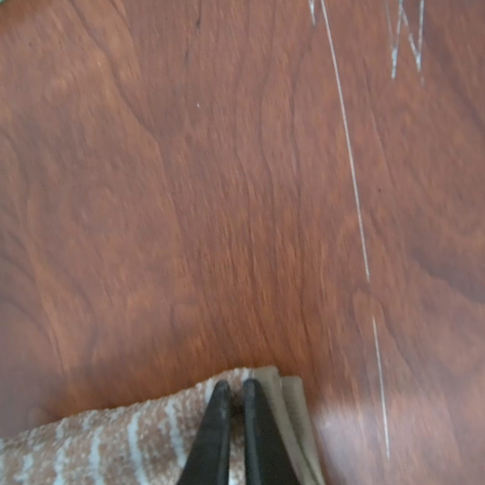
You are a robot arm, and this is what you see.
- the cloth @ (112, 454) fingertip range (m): 0.055
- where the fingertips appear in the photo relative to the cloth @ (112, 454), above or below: above
